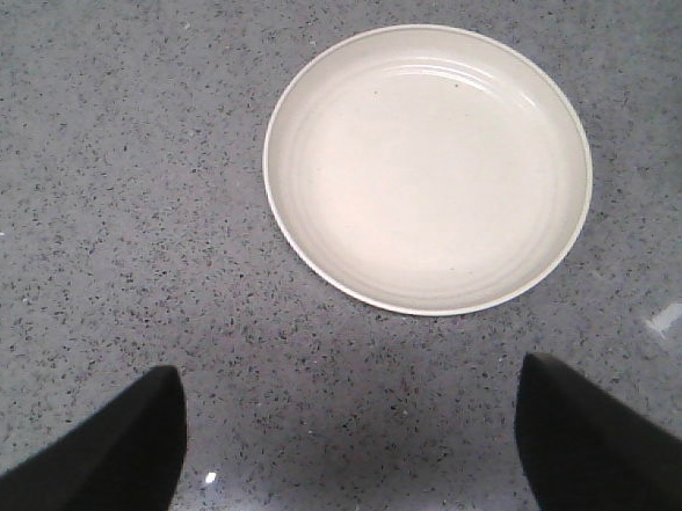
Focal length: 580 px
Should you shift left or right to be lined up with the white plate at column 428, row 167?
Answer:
right
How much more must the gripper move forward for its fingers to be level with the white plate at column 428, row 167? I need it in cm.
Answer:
25.7
